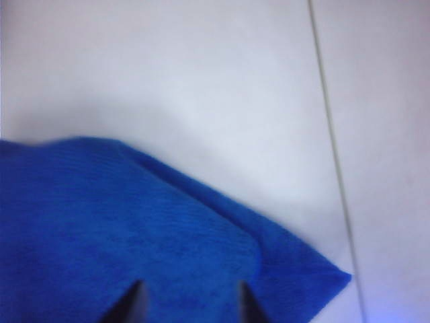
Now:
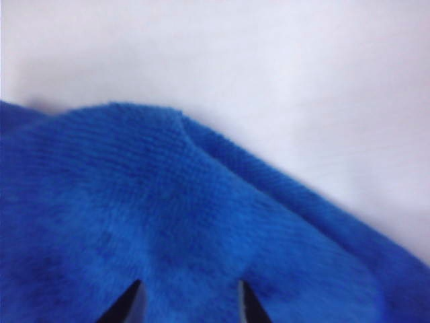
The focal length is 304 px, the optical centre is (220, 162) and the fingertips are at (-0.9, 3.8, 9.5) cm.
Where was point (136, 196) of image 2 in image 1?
[91, 192]
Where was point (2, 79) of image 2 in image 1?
[3, 124]
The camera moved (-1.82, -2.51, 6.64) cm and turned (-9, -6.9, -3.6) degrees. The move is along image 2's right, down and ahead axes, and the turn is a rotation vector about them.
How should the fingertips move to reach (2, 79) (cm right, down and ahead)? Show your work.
Same point in image 1: (3, 124)
Lens distortion: small
Without the rotation = (3, 124) rotated by (9, 6.9, 3.6) degrees = (52, 67)
Parallax in x = 52 - 2 = 50 px
Pixels from centre = 52 - 220 = -168 px
Depth = (focal length · move right - pixels from centre · move ahead) / parallax = (304 · (-1.82) - (-168) · 6.64) / 50 = (-553.28 - (-1115.52)) / 50 = 562.24 / 50 = 11.2 cm
Right of the camera = (x - centre x) · depth / focal length = (2 - 220) · 11.2 / 304 = -8.0 cm
Down from the camera = (y - centre y) · depth / focal length = (79 - 162) · 11.2 / 304 = -3.1 cm
Offset = (right, down, depth) - fingertips = (-8.0, -3.1, 11.2) - (-0.9, 3.8, 9.5) = (-7.1, -6.9, 1.7) cm
If I closed now, would that point be between the fingertips? no
